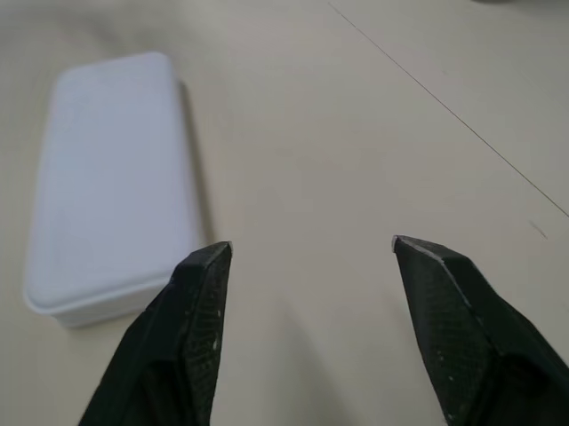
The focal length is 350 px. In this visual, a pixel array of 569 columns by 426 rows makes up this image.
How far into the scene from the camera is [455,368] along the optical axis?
68 mm

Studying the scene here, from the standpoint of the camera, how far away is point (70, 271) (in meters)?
0.171

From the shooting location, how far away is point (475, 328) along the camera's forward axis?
0.061 meters

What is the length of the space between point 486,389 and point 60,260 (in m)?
0.186

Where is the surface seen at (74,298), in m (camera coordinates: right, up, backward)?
(-0.099, -0.041, -0.166)

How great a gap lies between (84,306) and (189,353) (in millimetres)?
138

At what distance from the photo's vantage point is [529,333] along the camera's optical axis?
60 mm

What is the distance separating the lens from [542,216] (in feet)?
0.760

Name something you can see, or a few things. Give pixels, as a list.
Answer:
- case (110, 177)

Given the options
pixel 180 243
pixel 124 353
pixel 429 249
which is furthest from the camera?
pixel 180 243

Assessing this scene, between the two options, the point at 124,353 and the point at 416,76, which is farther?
the point at 416,76

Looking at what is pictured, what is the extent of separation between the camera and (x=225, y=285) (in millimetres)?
92

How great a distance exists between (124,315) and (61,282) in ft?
0.126

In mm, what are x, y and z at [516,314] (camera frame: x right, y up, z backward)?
(44, -19, -63)

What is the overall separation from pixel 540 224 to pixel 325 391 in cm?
18.6

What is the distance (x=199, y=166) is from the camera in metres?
0.254

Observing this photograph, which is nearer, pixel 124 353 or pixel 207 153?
pixel 124 353

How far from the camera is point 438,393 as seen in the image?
7.5 centimetres
